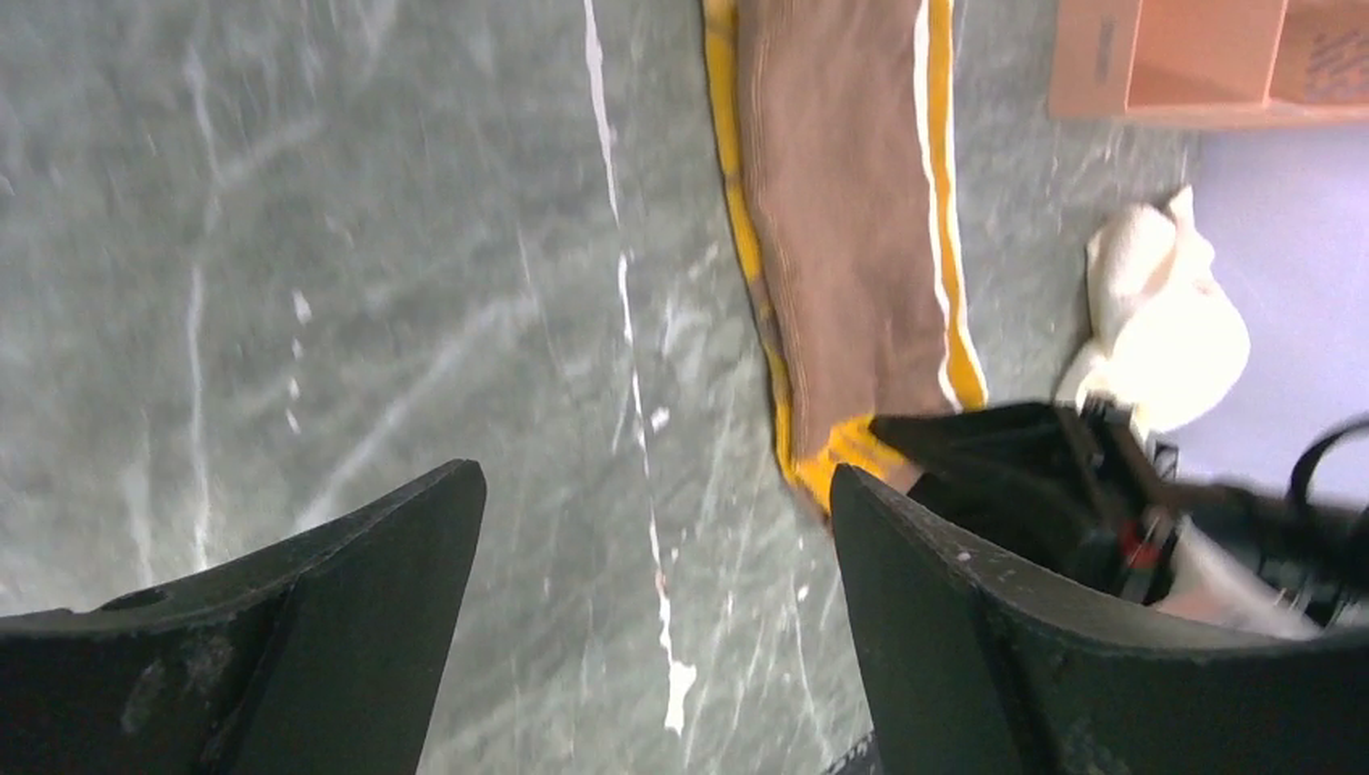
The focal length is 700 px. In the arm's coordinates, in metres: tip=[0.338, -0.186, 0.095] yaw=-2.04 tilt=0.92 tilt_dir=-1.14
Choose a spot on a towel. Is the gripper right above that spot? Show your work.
Towel: at (828, 71)
Where the gripper would land: (480, 397)
Error right in the image ≈ 0.134 m
Error up in the image ≈ 0.110 m
Image right, in the arm's axes = (cos(yaw), sin(yaw)) = (cos(-2.04), sin(-2.04)) = (-0.452, -0.892)
Image up, in the arm's axes = (-sin(yaw), cos(yaw)) = (0.892, -0.452)
Move = error right × image right + error up × image up = 0.134 × (-0.452, -0.892) + 0.110 × (0.892, -0.452) = (0.038, -0.169) m
Target = tip + move = (0.338, -0.186) + (0.038, -0.169) = (0.376, -0.355) m
Distance to move = √(0.038² + (-0.169)²) = 0.173 m
Lined up (within 0.02 m)? 0.173 ≥ 0.02, so no
